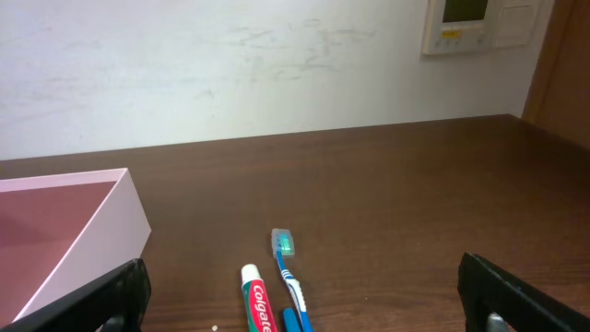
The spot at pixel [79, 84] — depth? 540 millimeters
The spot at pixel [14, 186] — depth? 328 millimeters
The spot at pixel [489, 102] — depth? 635 millimeters
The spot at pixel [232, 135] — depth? 616 millimeters
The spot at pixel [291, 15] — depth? 519 millimeters
